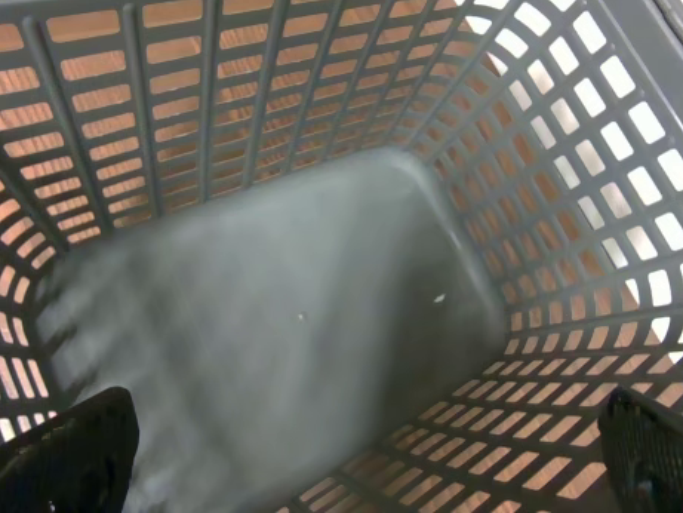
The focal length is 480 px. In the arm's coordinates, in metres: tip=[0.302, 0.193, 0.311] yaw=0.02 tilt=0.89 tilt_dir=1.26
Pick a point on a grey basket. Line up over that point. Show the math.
Grey basket: at (89, 114)
Where the gripper would land: (212, 426)
Offset right in the image ≈ -0.095 m
Offset up in the image ≈ 0.150 m
Image right, in the arm's axes = (cos(yaw), sin(yaw)) = (cos(0.02), sin(0.02)) = (1.000, 0.020)
Image up, in the arm's axes = (-sin(yaw), cos(yaw)) = (-0.020, 1.000)
Move = offset right * image right + offset up * image up = -0.095 * (1.000, 0.020) + 0.150 * (-0.020, 1.000) = (-0.098, 0.148) m
New position = tip + move = (0.302, 0.193) + (-0.098, 0.148) = (0.204, 0.341) m
Length of the move = sqrt((-0.098)^2 + 0.148^2) = 0.178 m
Lined up already (within 0.02 m)? 0.178 >= 0.02, so no
